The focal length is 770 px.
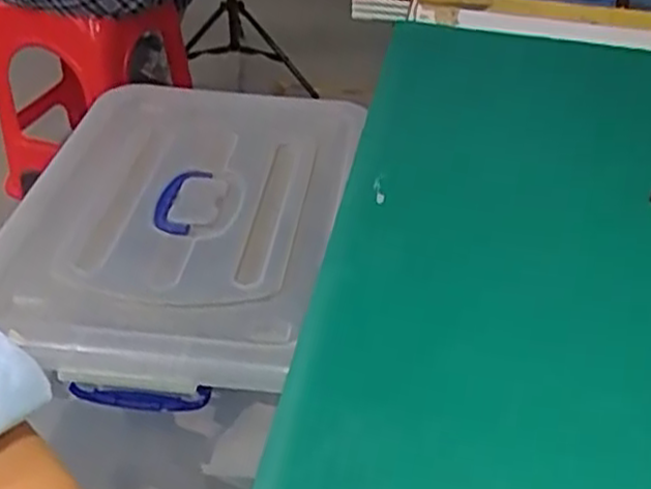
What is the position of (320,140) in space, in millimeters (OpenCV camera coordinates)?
(-8, -167, 1232)

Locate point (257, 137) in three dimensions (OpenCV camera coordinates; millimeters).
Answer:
(-109, -171, 1226)

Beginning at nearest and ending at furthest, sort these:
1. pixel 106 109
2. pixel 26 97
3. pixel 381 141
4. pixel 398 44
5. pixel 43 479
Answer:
pixel 43 479 → pixel 398 44 → pixel 381 141 → pixel 106 109 → pixel 26 97

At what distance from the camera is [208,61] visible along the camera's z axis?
88.12 inches

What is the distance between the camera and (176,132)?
126.0 centimetres

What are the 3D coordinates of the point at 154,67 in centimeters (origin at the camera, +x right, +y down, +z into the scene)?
(-40.4, -41.8, 183.2)

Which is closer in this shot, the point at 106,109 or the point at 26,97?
the point at 106,109

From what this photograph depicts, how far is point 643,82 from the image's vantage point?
2.438 feet

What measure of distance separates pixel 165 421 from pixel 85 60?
2.544 feet

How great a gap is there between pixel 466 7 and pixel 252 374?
1.503 feet

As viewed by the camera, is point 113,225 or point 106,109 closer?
point 113,225

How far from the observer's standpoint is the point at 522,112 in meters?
0.832

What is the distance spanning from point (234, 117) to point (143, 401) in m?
0.550

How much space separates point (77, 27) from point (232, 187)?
0.613 m

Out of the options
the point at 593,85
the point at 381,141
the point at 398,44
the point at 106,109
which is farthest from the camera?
the point at 106,109

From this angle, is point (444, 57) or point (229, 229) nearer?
point (444, 57)

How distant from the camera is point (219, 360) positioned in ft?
2.903

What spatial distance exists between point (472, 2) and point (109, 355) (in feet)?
1.847

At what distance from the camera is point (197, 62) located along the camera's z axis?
2281mm

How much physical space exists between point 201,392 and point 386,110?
419 millimetres

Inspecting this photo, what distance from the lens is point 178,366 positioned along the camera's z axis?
882 millimetres

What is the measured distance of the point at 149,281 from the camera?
0.994m

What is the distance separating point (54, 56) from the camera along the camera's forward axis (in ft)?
5.212
